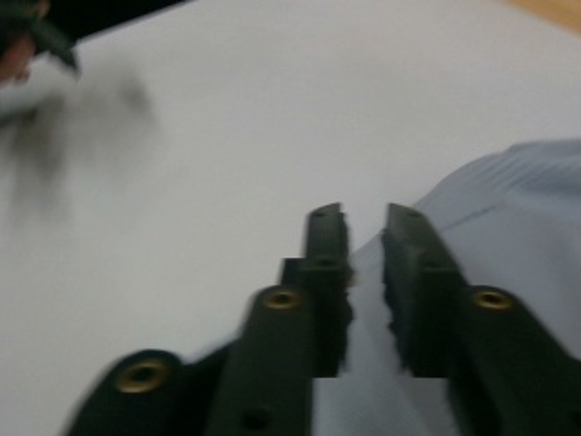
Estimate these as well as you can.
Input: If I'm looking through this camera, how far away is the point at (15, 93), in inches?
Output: 16.6 in.
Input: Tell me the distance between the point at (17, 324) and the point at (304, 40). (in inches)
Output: 12.5 in.
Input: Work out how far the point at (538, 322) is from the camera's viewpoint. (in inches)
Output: 2.4 in.
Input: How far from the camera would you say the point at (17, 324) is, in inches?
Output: 9.7 in.
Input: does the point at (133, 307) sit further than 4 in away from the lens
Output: Yes.
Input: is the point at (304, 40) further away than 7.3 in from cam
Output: Yes.
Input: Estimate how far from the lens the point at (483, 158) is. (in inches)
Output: 9.1 in.
